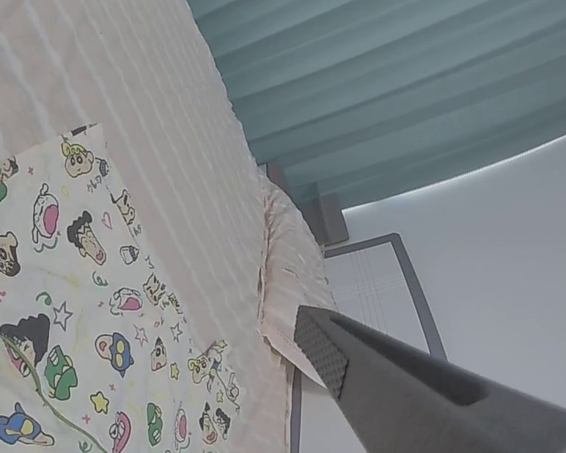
farther from camera (point (372,265) vs point (235,196)): point (372,265)
depth to point (332,84) (metres): 1.6
greater camera distance (point (240,389), point (429,312)): point (429,312)
point (309,26) range from camera (metres): 1.5
camera range to point (390,176) (metres): 1.9
